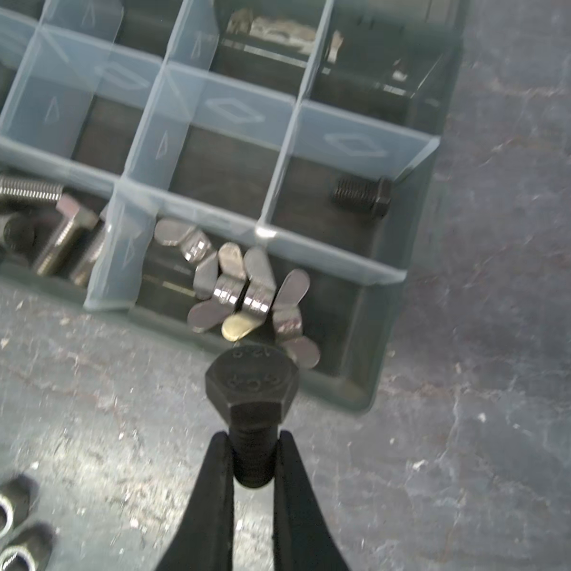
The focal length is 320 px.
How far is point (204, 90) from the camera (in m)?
0.18
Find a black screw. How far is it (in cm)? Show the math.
Pixel: (364, 197)
Opposite edges: (336, 185), (390, 200)
Size in pixels = √((390 - 336)² + (200 - 185)²) = 56 px
Actual size ≈ 3.3 cm
Depth = focal length × actual size / size in pixels = 320 × 3.3 / 56 = 18.9 cm
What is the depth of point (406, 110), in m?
0.22
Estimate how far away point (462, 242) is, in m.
0.21
